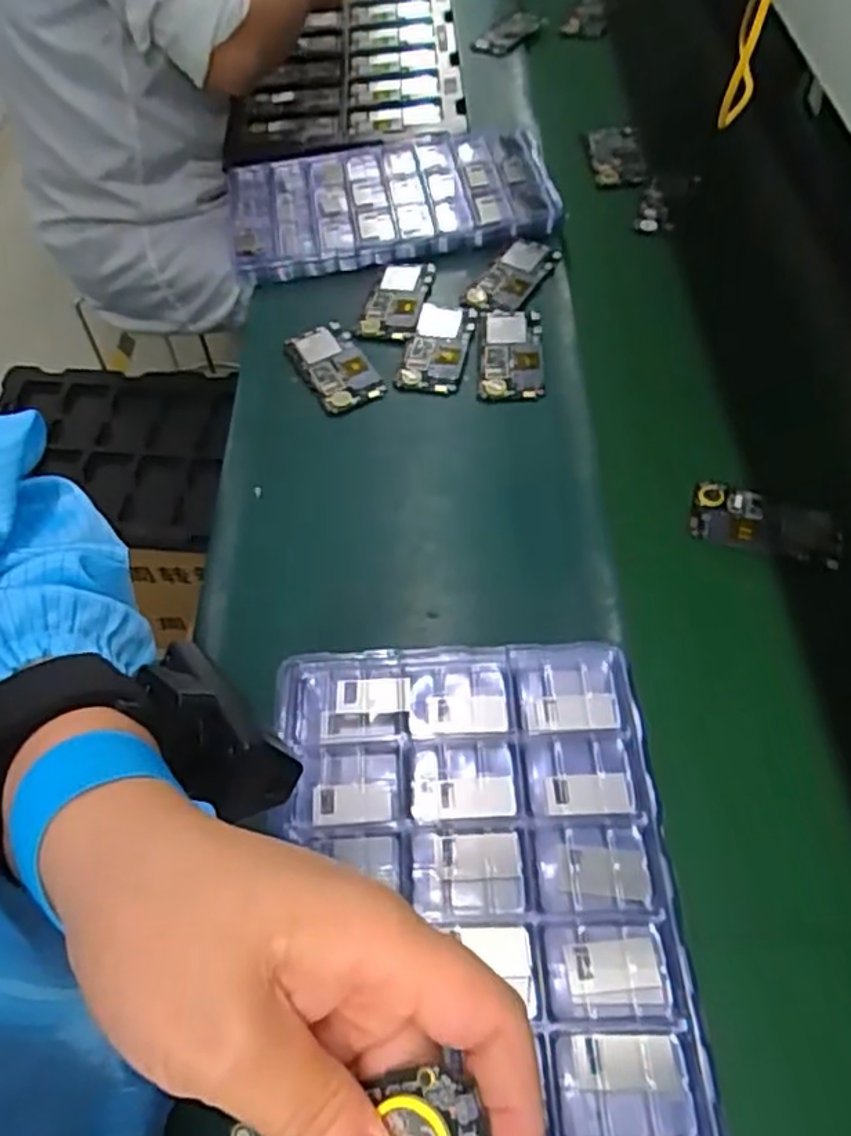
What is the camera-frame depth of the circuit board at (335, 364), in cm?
79.1
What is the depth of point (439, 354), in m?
0.79
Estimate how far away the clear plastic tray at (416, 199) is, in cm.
87.7
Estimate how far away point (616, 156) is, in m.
0.89
